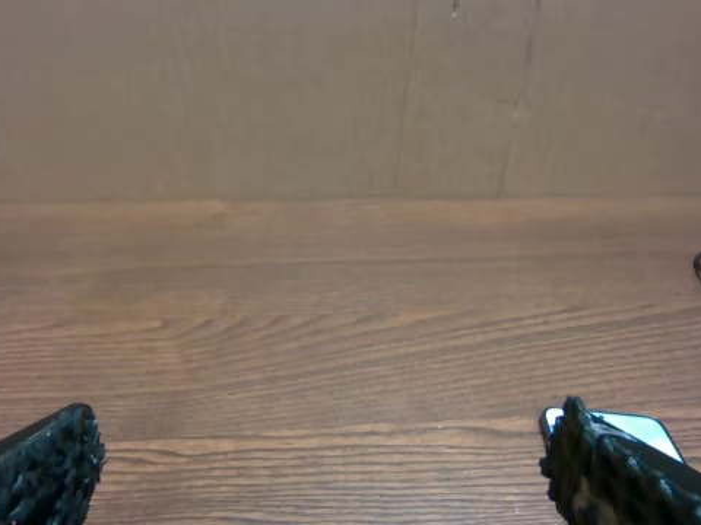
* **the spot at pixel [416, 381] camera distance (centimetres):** 34
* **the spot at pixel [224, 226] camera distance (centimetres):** 53
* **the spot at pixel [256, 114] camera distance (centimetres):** 55
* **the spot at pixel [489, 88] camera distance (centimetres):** 57
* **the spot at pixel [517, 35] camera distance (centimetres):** 55
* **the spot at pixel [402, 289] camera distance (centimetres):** 44
